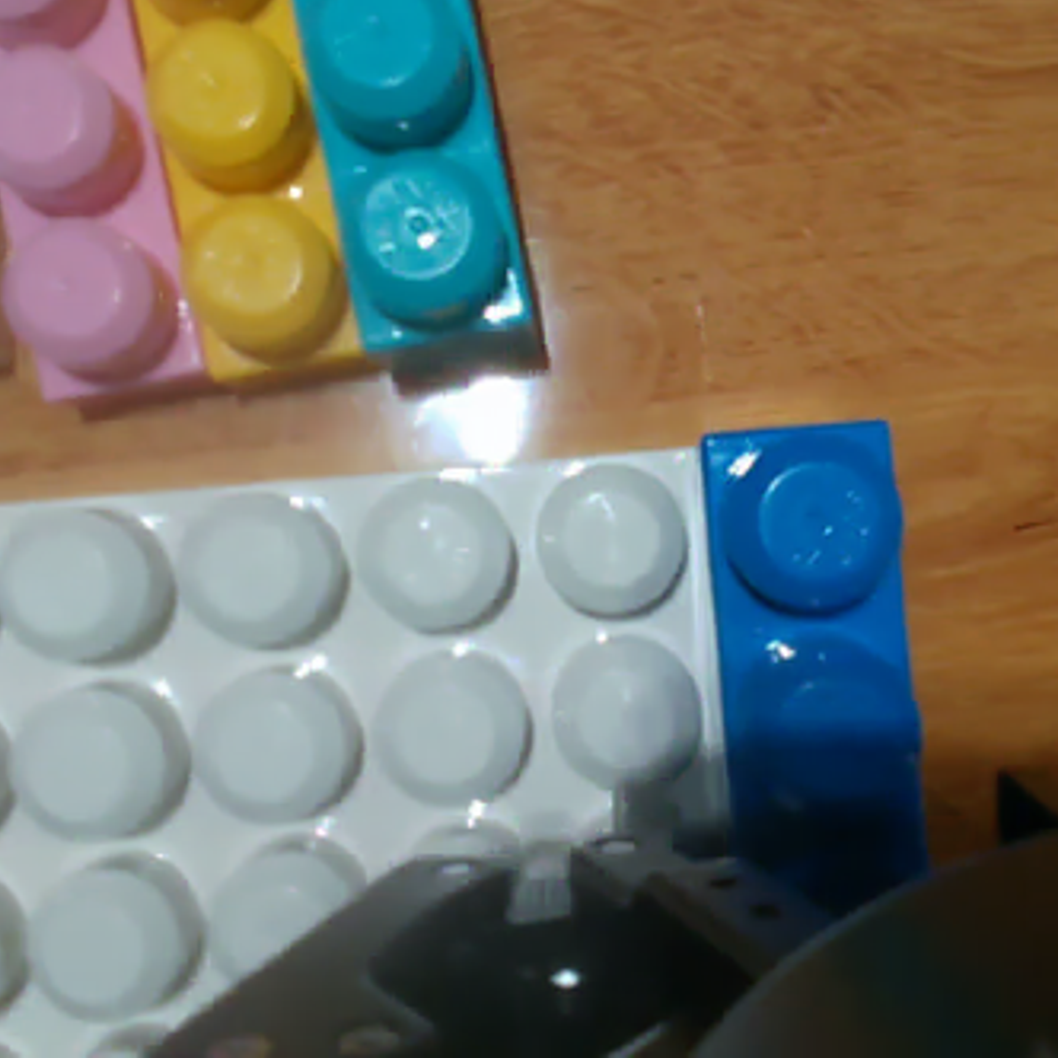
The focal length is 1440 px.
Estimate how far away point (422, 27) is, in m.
0.238
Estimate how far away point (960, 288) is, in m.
0.296
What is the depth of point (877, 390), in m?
0.295
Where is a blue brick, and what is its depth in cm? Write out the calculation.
Pixel: (801, 482)
Edges: (723, 676), (910, 661)
Span in the image = sqrt((910 - 723)^2 + (676 - 661)^2) = 188 px
True span ≈ 3.0 cm
Depth = focal length * true span / span in the image = 1440 * 3.0 / 188 = 23.0 cm
